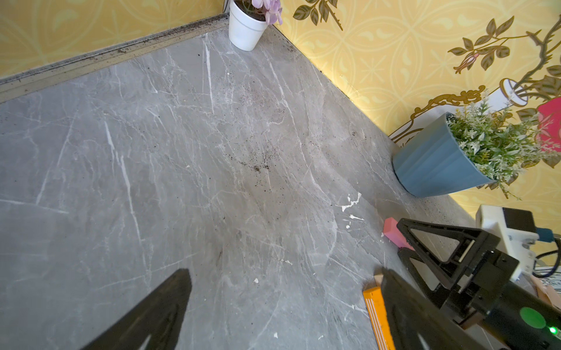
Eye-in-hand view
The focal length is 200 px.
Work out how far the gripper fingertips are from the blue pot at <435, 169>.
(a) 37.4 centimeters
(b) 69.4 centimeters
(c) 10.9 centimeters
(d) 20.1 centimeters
a
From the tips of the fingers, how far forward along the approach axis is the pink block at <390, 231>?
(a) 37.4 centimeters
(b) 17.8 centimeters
b
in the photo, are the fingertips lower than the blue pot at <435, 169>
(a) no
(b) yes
b
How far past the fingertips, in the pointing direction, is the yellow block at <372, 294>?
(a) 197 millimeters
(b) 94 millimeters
b
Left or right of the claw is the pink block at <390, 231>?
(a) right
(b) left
a
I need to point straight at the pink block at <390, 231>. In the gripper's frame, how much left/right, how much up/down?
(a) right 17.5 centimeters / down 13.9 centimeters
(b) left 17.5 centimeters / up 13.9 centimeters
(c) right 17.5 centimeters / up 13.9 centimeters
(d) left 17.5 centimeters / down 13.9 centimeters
a
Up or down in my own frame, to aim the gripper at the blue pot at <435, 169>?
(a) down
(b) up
a
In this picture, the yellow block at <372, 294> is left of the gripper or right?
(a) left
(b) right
b
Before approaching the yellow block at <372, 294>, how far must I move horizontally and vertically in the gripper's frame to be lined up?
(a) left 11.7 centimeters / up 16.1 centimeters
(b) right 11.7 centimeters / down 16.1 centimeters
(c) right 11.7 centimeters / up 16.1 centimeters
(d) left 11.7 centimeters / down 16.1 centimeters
b
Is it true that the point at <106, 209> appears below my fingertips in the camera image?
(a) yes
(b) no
b
